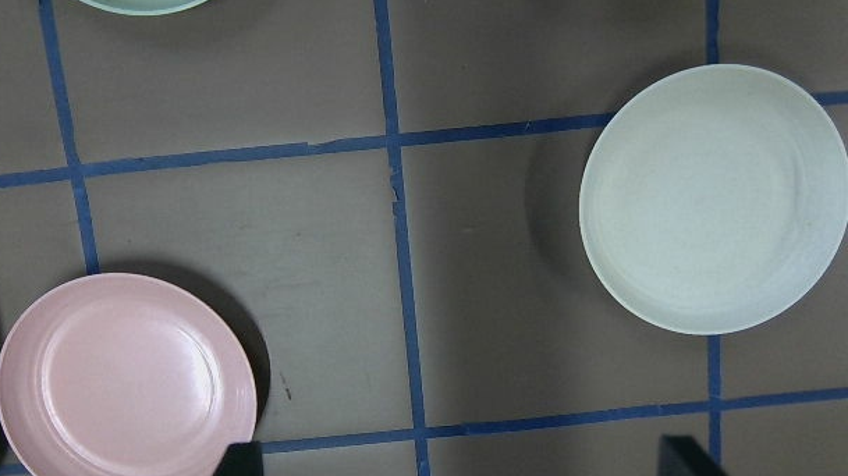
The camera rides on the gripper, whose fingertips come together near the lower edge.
Would you need to slide right to line up with the cream plate seen at (715, 201)? -> Yep
From this vantage point, how far off is the pink plate seen at (126, 393), in centimeters? Round it. Spell it out. -> Fifty-three centimetres
Q: lateral offset of the pink plate seen at (126, 393) from the end effector's fingertips. In centimeters, please. Round it. Spell it out. -> Twenty-four centimetres to the left
how far is the cream plate seen at (715, 201) in front of gripper along the direction its pointing
In centimeters, please. Round it. Spell it out. -> Thirty-four centimetres
In the eye-in-hand camera, how far vertically is the cream plate seen at (715, 201) from the gripper's approach line, in centimeters? Round it. Spell it out. -> Four centimetres up
